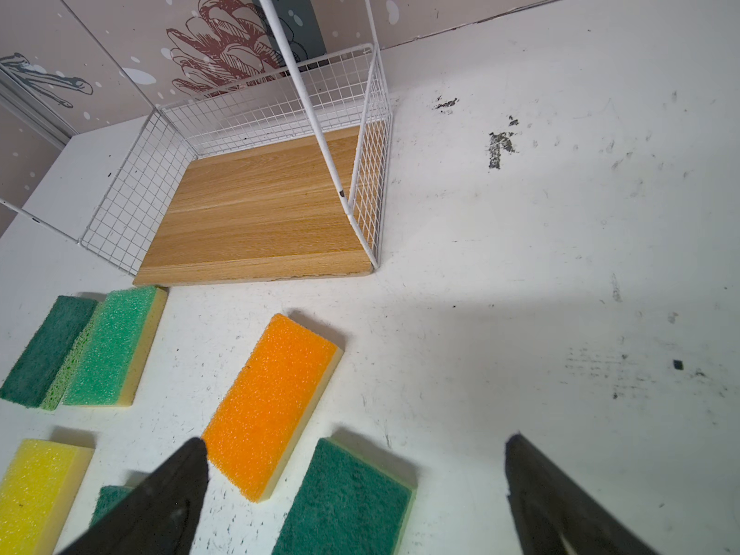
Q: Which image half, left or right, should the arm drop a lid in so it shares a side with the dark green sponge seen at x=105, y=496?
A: left
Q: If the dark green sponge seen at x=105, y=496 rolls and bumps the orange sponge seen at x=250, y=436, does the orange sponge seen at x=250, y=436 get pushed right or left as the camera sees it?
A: right
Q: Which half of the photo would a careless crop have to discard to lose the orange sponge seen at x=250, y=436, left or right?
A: left
